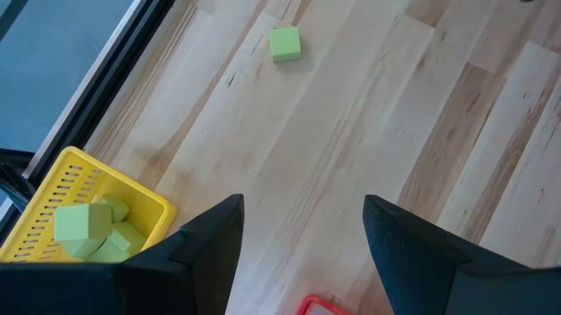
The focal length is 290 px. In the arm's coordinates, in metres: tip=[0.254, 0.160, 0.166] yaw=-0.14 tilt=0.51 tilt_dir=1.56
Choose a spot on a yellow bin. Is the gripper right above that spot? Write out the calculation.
Yellow bin: at (88, 228)
Where the gripper would land: (306, 206)
Error right in the picture ~ -0.183 m
Error up in the picture ~ -0.018 m
Picture right, in the arm's axes = (cos(yaw), sin(yaw)) = (cos(-0.14), sin(-0.14)) = (0.990, -0.140)
Picture up, in the arm's axes = (-sin(yaw), cos(yaw)) = (0.140, 0.990)
Move = error right * picture right + error up * picture up = -0.183 * (0.990, -0.140) + (-0.018) * (0.140, 0.990) = (-0.184, 0.008) m
Target = tip + move = (0.254, 0.160) + (-0.184, 0.008) = (0.070, 0.168) m
Length of the move = sqrt((-0.184)**2 + 0.008**2) = 0.184 m
Lined up (within 0.02 m)? 0.184 >= 0.02, so no
